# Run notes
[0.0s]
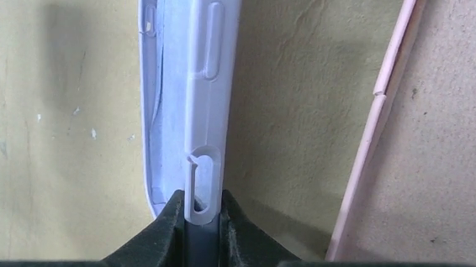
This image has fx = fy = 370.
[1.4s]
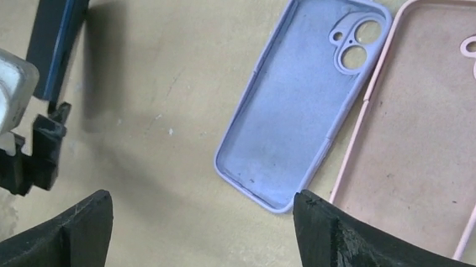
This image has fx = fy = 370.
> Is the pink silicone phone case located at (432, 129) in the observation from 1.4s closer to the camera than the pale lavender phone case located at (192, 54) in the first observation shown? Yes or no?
no
